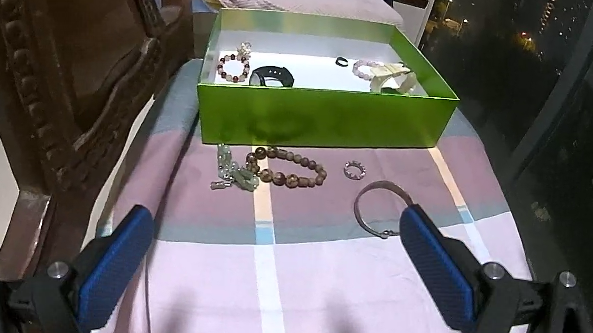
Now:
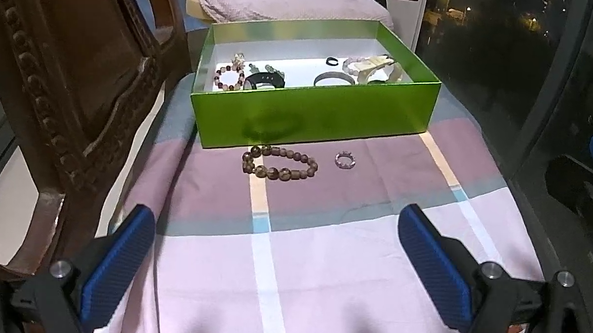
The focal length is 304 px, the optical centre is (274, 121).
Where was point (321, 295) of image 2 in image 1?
[327, 315]
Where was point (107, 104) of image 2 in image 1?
[105, 88]
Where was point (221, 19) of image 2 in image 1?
[229, 4]
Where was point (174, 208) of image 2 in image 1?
[170, 209]
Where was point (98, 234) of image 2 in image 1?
[87, 238]
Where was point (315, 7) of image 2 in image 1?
[329, 3]
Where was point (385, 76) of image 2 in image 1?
[396, 84]
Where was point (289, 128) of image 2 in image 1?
[297, 129]
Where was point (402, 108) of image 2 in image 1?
[414, 120]
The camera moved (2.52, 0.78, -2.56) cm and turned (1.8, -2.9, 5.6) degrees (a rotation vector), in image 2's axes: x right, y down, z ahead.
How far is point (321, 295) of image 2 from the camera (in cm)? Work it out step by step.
In image 1: (327, 315)
Lens distortion: too large to triangulate
Depth ≈ 20.2 cm
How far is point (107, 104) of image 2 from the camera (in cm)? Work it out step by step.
In image 1: (105, 88)
Lens distortion: too large to triangulate
Depth ≈ 22.1 cm
